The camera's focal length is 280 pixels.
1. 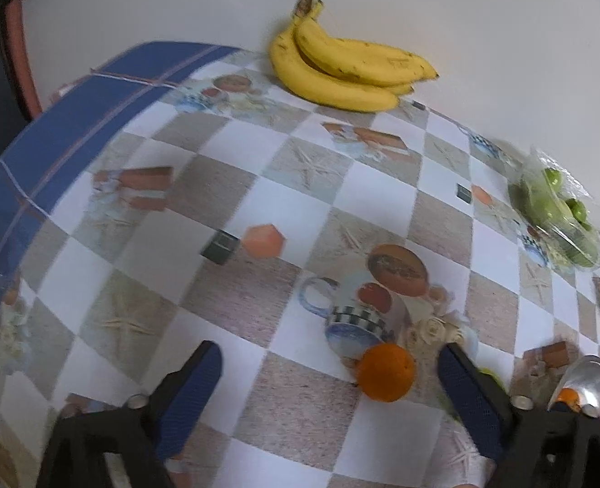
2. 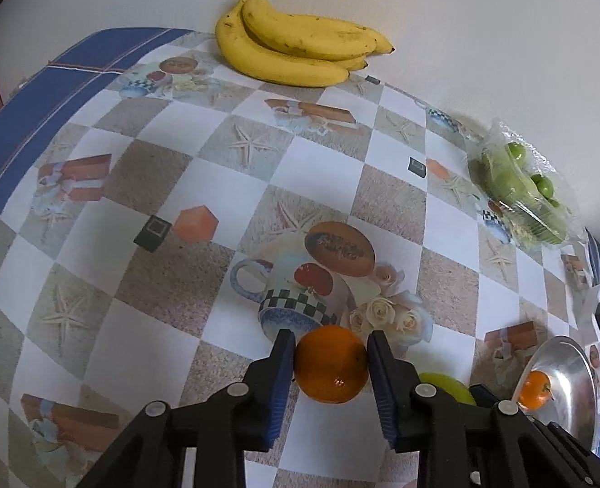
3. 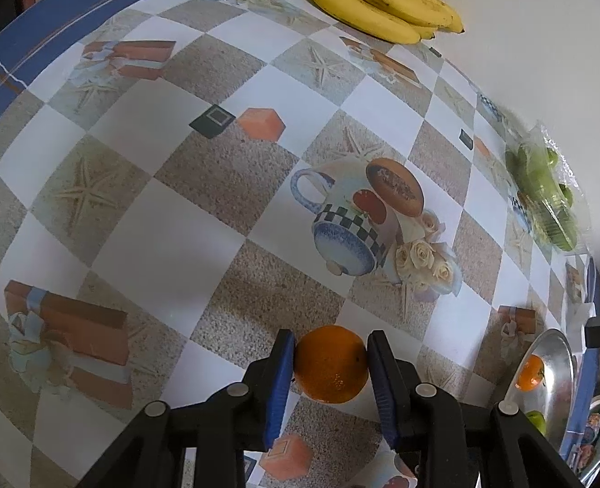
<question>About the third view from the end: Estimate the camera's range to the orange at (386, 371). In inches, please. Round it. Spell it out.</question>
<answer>Six inches.</answer>
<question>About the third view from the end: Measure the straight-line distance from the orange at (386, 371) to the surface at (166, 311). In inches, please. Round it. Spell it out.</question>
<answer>Six inches.</answer>
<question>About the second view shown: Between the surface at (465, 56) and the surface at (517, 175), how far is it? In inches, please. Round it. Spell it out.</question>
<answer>Seven inches.</answer>
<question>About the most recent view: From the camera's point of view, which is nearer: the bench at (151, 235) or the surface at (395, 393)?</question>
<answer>The surface at (395, 393).</answer>
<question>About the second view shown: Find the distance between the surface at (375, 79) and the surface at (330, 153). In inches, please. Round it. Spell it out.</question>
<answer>Eight inches.</answer>
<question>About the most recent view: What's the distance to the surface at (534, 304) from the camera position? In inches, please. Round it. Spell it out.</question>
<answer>Nine inches.</answer>
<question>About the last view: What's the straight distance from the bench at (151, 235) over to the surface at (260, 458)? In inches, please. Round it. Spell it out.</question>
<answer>Five inches.</answer>
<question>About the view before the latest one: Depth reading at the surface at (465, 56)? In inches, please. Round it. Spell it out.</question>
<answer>Ten inches.</answer>
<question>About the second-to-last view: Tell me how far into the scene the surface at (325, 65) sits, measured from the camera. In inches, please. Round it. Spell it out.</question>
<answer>Eleven inches.</answer>
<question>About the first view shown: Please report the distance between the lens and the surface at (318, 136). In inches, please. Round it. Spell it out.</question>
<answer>Eleven inches.</answer>
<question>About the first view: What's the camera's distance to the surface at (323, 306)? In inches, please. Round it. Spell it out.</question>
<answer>Seven inches.</answer>
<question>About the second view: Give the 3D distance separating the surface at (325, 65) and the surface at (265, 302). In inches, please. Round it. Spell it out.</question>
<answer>Ten inches.</answer>
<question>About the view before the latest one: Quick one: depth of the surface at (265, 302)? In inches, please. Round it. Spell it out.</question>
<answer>Seven inches.</answer>
